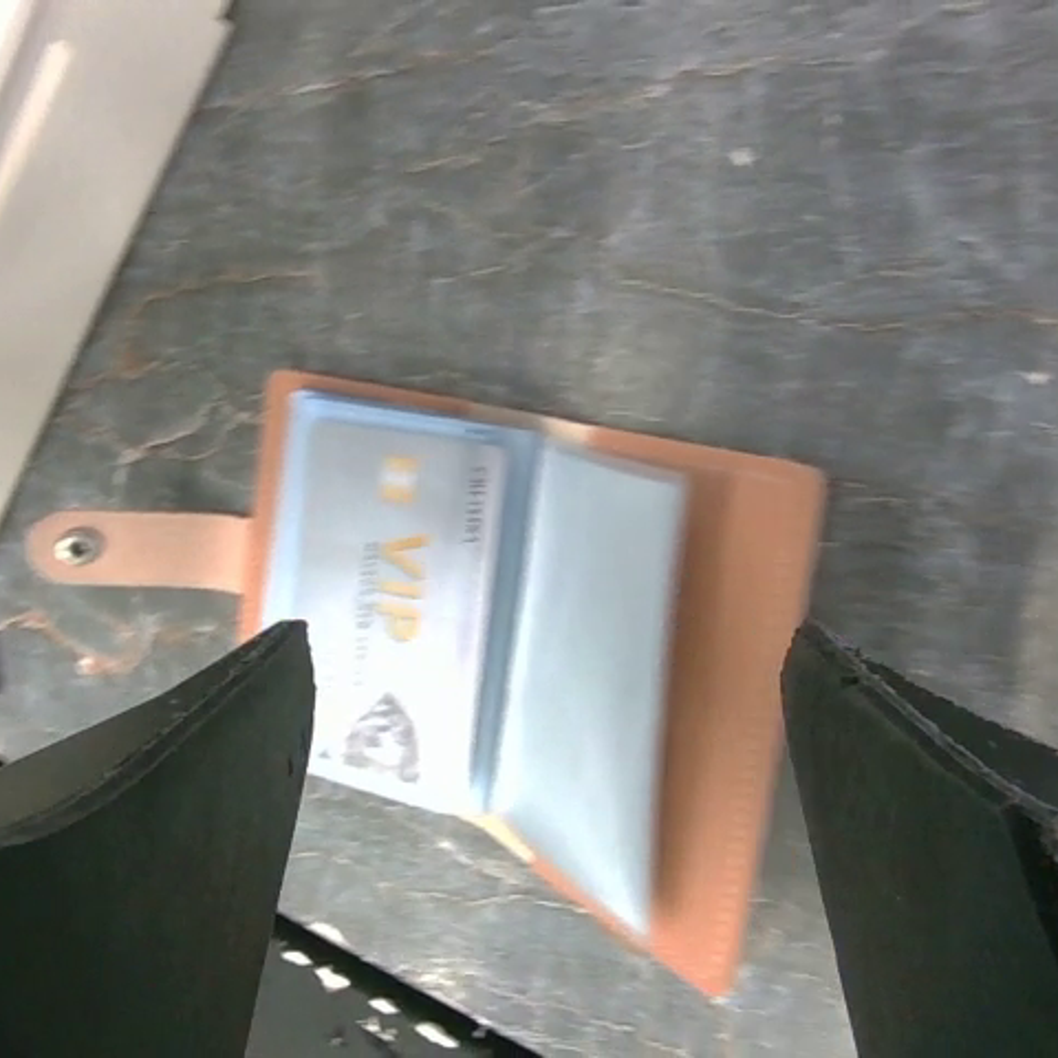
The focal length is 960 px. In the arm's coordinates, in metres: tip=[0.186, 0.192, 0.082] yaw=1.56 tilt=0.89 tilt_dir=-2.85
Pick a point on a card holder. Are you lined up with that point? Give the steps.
Card holder: pixel (746, 534)
Spot straight below the gripper: (633, 602)
Offset right in the picture ~ 0.021 m
Offset up in the picture ~ 0.013 m
Picture right, in the arm's axes = (cos(yaw), sin(yaw)) = (cos(1.56), sin(1.56)) = (0.011, 1.000)
Picture up, in the arm's axes = (-sin(yaw), cos(yaw)) = (-1.000, 0.011)
Move = offset right * picture right + offset up * picture up = 0.021 * (0.011, 1.000) + 0.013 * (-1.000, 0.011) = (-0.013, 0.021) m
Target = tip + move = (0.186, 0.192) + (-0.013, 0.021) = (0.173, 0.213) m
Distance to move = sqrt((-0.013)**2 + 0.021**2) = 0.025 m
Lined up (within 0.02 m)? 0.025 >= 0.02, so no
